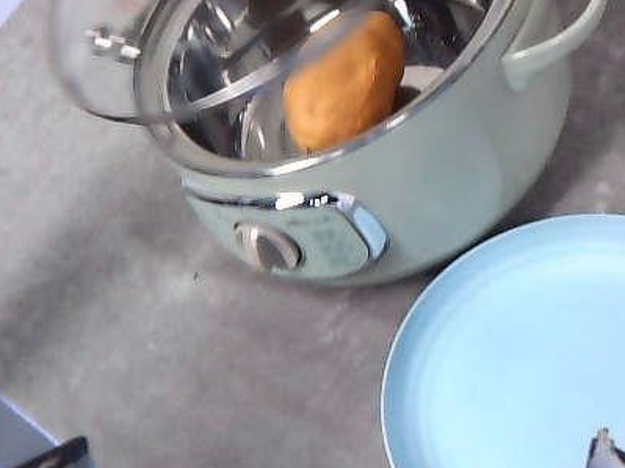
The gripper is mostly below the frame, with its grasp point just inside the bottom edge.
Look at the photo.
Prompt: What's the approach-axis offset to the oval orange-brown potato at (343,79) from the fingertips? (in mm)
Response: 310 millimeters

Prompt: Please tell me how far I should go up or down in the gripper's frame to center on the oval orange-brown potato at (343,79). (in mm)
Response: up by 55 millimeters

